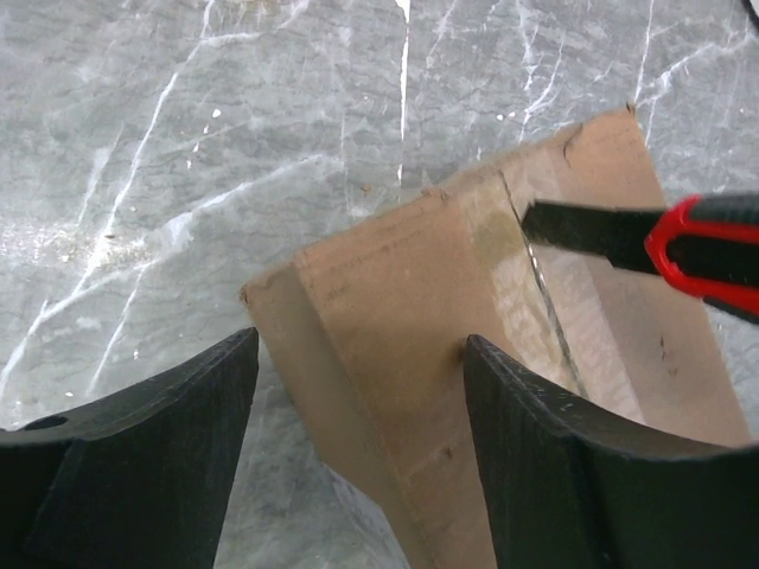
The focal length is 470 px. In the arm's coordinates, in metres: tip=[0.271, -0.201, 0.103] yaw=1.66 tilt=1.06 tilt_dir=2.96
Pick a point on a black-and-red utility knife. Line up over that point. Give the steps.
Black-and-red utility knife: pixel (700, 243)
Going straight down, the gripper lands at: (359, 342)
Offset right in the image ≈ 0.061 m
Offset up in the image ≈ 0.026 m
Image right, in the arm's axes = (cos(yaw), sin(yaw)) = (cos(1.66), sin(1.66)) = (-0.089, 0.996)
Image up, in the arm's axes = (-sin(yaw), cos(yaw)) = (-0.996, -0.089)
Move = offset right × image right + offset up × image up = 0.061 × (-0.089, 0.996) + 0.026 × (-0.996, -0.089) = (-0.031, 0.058) m
New position = tip + move = (0.271, -0.201) + (-0.031, 0.058) = (0.240, -0.143) m
Distance to move = √((-0.031)² + 0.058²) = 0.066 m
Lined up to begin with (within 0.02 m)? 0.066 ≥ 0.02, so no
